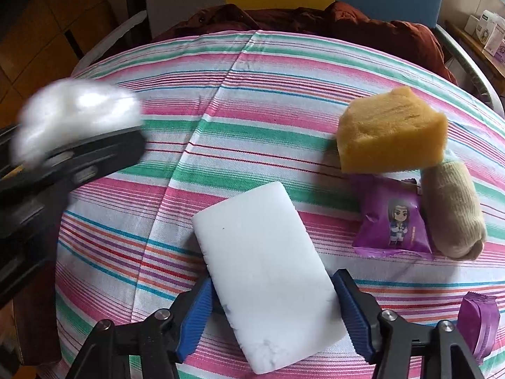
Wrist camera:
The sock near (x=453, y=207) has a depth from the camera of ninety-eight millimetres.
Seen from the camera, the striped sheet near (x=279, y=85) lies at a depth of one hundred seventy-six millimetres.
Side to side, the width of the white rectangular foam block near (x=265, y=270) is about fifty-five millimetres.
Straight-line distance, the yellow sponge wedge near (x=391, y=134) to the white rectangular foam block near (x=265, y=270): one hundred millimetres.
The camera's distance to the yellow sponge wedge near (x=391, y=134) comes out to one hundred millimetres.
